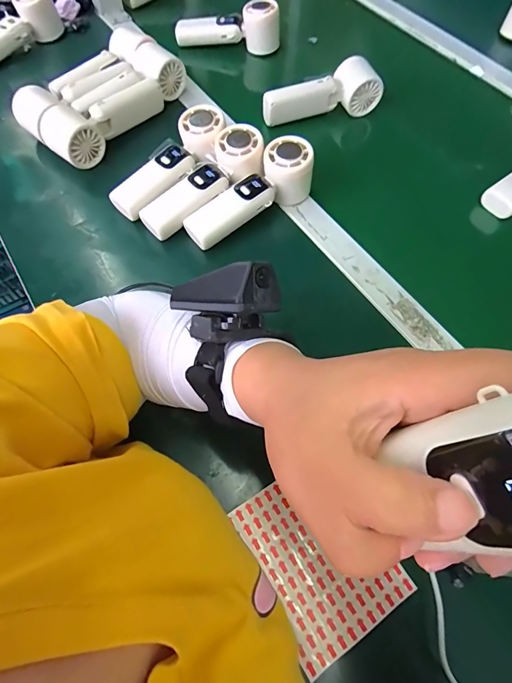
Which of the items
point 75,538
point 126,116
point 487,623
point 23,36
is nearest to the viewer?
point 75,538

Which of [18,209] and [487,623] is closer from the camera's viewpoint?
[487,623]

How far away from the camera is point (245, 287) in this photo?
0.192 metres

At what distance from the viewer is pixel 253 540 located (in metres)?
0.295

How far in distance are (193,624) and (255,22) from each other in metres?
0.740

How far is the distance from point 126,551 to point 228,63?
740 mm

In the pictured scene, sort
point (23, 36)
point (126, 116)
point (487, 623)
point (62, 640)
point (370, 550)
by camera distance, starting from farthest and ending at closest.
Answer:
1. point (23, 36)
2. point (126, 116)
3. point (487, 623)
4. point (62, 640)
5. point (370, 550)

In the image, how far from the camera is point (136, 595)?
178 mm

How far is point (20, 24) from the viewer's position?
1.901ft

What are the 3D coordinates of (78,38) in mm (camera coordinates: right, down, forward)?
(-301, -515, 637)

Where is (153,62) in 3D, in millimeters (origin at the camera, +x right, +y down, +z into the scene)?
(-144, -393, 530)

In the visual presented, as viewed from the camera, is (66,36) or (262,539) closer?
(262,539)

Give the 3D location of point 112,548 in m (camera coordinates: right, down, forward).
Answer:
(-0.070, 0.102, 0.184)

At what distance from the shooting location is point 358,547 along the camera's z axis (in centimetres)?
11.6

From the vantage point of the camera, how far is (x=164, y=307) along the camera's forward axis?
0.904 ft

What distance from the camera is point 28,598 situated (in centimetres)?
15.3

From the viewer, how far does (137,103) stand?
1.637 feet

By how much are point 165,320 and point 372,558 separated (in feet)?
0.648

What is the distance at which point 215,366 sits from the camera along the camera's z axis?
21.1cm

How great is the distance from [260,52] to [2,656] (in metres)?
0.757

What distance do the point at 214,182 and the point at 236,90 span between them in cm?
38.7

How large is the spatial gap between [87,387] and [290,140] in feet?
1.150

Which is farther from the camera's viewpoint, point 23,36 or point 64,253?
point 23,36
